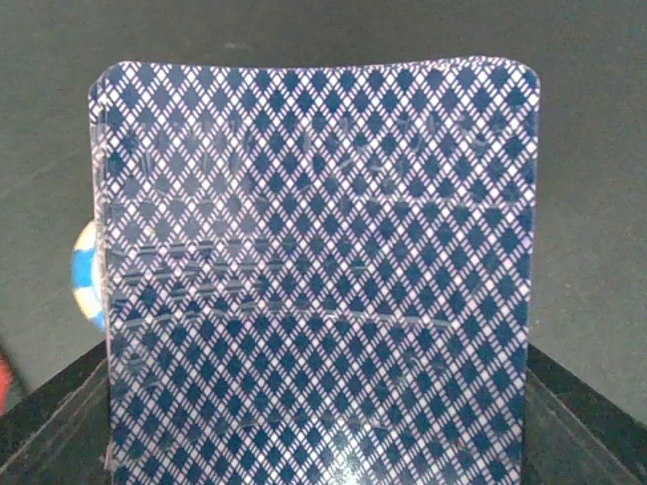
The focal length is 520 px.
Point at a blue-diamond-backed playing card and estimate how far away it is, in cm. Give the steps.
Pixel: (315, 231)
Opposite edges: (104, 275), (529, 271)
Span in pixels = sqrt((529 - 104)^2 + (275 - 271)^2) = 425 px
Actual span: about 5.7 cm
Depth = focal length * actual span / span in pixels = 520 * 5.7 / 425 = 7.0 cm
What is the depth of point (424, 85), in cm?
7.1
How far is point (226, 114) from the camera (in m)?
0.072
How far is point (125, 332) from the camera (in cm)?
7.3
